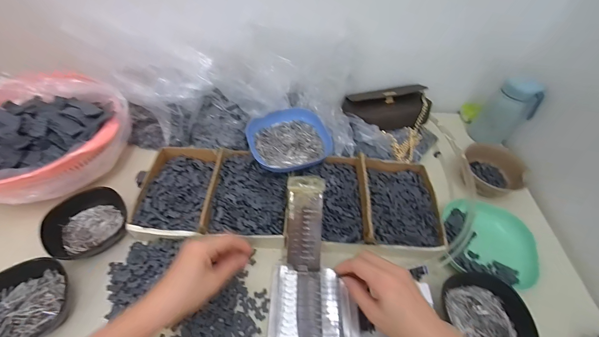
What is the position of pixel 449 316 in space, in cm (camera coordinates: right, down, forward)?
(19.4, 19.2, 36.3)

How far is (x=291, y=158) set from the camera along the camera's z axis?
19.77 inches

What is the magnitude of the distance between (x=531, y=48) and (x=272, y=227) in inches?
24.73

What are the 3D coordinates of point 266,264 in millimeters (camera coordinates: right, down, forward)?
(-50, 148, 433)

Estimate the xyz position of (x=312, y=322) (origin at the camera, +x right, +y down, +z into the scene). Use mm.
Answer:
(17, 202, 369)

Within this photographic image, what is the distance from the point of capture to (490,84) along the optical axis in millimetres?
629

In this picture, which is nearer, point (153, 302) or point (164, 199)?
point (153, 302)

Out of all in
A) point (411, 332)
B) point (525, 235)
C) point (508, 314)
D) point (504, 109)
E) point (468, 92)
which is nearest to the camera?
point (411, 332)

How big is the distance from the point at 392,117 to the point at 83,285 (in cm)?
58.7

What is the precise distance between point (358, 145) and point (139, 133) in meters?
0.44

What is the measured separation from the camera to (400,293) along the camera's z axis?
0.29 metres

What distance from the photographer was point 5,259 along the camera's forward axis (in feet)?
1.41

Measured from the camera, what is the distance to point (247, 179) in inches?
19.32

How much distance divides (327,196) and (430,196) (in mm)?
175

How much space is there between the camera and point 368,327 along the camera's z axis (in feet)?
1.20

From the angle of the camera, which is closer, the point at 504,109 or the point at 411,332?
the point at 411,332

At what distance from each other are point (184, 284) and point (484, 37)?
784 millimetres

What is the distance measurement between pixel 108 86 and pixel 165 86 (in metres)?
0.12

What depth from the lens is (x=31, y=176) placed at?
0.39 meters

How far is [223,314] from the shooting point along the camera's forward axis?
379 mm

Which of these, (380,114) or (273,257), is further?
(380,114)

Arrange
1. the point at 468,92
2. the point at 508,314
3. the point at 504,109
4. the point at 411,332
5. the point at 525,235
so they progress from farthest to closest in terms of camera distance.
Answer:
1. the point at 468,92
2. the point at 504,109
3. the point at 525,235
4. the point at 508,314
5. the point at 411,332

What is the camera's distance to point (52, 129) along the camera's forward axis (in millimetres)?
445
